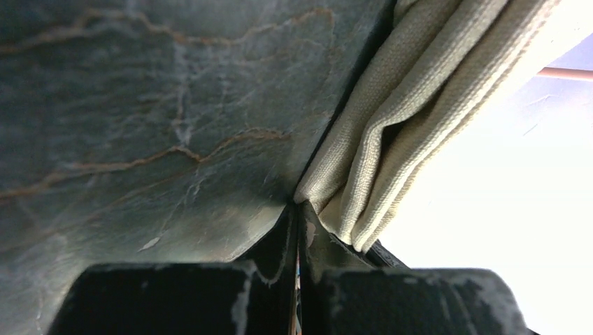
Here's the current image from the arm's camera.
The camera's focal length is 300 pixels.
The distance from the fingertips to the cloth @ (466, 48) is 0.10 metres.
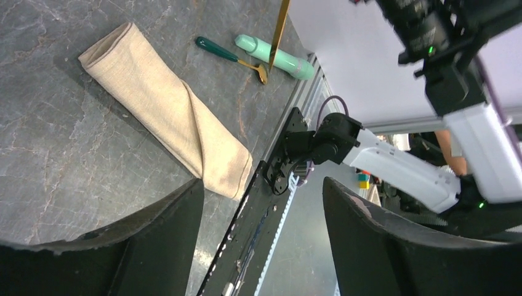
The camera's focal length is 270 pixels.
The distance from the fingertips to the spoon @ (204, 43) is 0.31 metres.
